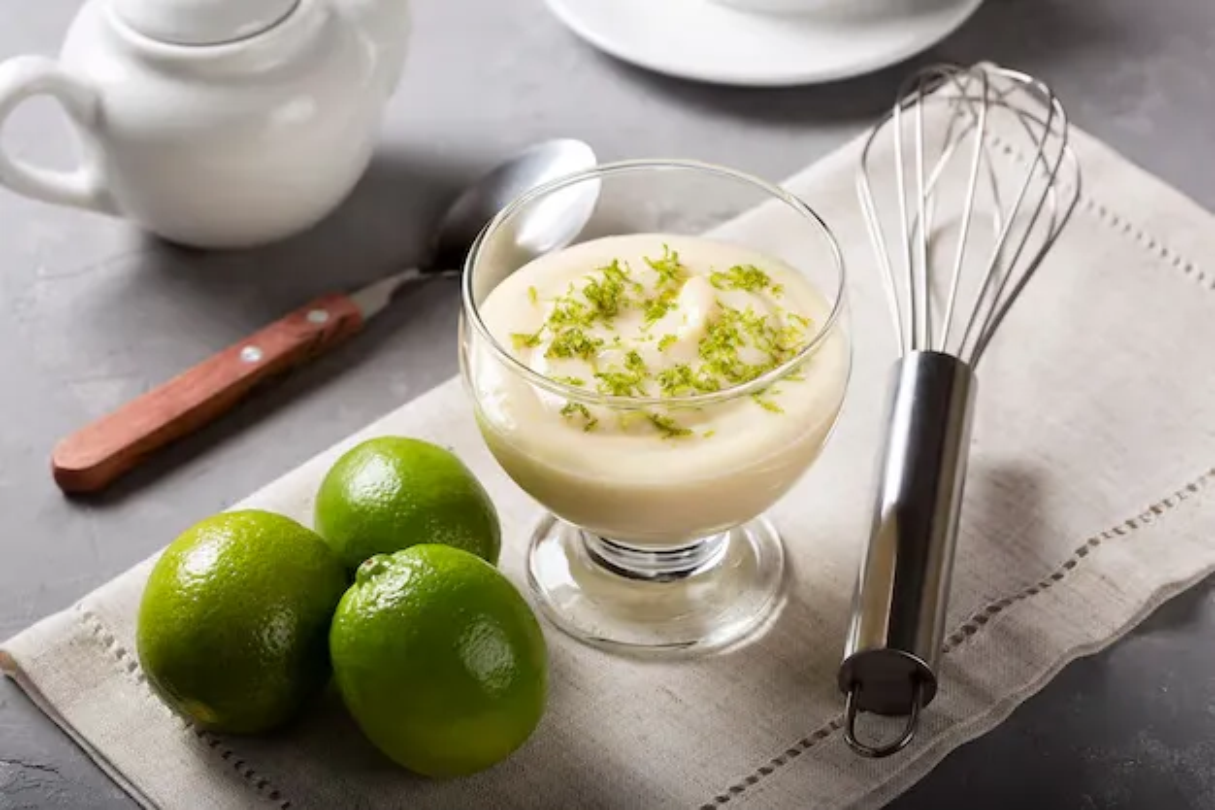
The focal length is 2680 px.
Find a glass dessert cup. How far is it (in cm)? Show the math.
Location: (655, 391)
Edge pixels: (655, 162), (655, 647)
Apparent size = 647 - 162 = 485 px
Physical size ~ 12.5 cm
Depth = focal length * physical size / apparent size = 2680 * 12.5 / 485 = 69.1 cm
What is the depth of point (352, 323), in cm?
81.0
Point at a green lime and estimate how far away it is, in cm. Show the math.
Location: (439, 661)
Edge pixels: (381, 556), (495, 762)
Apparent size = sqrt((495 - 381)**2 + (762 - 556)**2) = 235 px
Physical size ~ 5.7 cm
Depth = focal length * physical size / apparent size = 2680 * 5.7 / 235 = 65.0 cm
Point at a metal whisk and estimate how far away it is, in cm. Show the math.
Location: (944, 327)
Edge pixels: (874, 752), (990, 65)
Apparent size = sqrt((990 - 874)**2 + (752 - 65)**2) = 697 px
Physical size ~ 20.8 cm
Depth = focal length * physical size / apparent size = 2680 * 20.8 / 697 = 80.0 cm
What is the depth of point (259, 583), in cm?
66.0
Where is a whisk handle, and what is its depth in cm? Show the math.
Location: (909, 542)
Edge pixels: (878, 752), (936, 352)
Apparent size = sqrt((936 - 878)**2 + (752 - 352)**2) = 404 px
Physical size ~ 10.3 cm
Depth = focal length * physical size / apparent size = 2680 * 10.3 / 404 = 68.3 cm
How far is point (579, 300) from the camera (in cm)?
69.5
